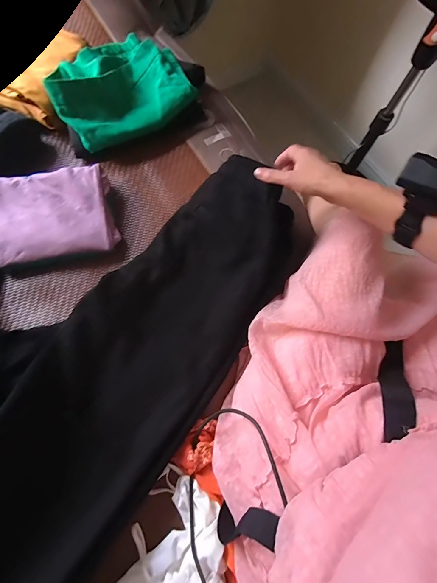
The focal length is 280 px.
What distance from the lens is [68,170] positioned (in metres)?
0.501

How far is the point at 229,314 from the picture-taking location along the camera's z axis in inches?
18.96

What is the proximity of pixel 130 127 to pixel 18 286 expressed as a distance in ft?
1.174

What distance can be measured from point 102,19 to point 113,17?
0.091 ft

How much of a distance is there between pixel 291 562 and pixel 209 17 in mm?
1524

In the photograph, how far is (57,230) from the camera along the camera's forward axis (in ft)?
1.601

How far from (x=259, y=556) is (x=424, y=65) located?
938 mm

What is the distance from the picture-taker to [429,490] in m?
0.157

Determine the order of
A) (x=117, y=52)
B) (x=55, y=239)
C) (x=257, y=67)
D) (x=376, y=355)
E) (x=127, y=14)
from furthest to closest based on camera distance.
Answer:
(x=257, y=67)
(x=127, y=14)
(x=117, y=52)
(x=55, y=239)
(x=376, y=355)

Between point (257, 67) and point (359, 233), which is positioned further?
point (257, 67)

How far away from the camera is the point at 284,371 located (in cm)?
39.1

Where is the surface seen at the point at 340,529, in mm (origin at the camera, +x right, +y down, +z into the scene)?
(86, 167, 200)

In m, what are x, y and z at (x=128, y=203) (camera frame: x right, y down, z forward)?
(-0.174, -0.172, 0.553)

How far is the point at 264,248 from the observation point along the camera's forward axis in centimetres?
45.9

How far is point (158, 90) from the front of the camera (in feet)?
1.780

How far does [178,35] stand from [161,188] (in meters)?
0.668

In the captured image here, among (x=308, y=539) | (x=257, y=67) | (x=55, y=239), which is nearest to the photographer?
(x=308, y=539)

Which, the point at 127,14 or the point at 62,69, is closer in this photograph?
the point at 62,69

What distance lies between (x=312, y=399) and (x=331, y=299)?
140mm

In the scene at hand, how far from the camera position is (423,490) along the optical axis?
0.158 meters

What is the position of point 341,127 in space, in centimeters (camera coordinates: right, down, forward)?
(49.4, -65.7, 114.0)

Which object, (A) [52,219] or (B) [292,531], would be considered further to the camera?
(A) [52,219]

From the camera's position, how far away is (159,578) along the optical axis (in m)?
0.376
